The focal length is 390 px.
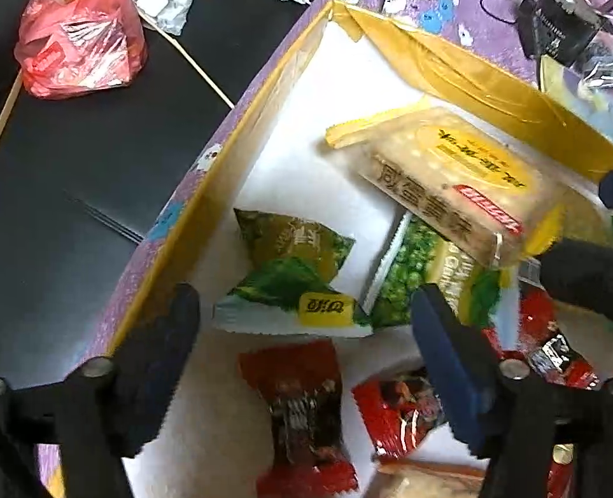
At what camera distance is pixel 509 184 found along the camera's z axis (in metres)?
0.144

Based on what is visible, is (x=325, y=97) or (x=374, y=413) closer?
(x=374, y=413)

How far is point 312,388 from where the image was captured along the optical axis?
13.8cm

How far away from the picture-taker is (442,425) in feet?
0.493

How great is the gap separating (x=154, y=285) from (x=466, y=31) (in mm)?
278

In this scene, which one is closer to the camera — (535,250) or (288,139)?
(535,250)

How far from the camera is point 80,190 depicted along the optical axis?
521 mm

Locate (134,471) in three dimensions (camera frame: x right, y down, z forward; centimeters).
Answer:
(-6.6, 9.0, 12.6)

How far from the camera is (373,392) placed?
151 millimetres

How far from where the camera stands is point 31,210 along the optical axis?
1.641 ft

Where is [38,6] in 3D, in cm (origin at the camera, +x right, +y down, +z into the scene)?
(-50.2, -42.5, 49.0)

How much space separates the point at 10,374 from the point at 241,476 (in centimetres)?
51.5

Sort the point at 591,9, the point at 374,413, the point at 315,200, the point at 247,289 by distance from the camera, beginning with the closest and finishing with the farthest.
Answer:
the point at 247,289
the point at 374,413
the point at 315,200
the point at 591,9

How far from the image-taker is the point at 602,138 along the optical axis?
0.568ft

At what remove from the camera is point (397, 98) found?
0.648ft

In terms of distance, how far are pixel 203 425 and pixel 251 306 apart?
0.057 metres

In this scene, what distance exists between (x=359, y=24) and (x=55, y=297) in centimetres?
52.9
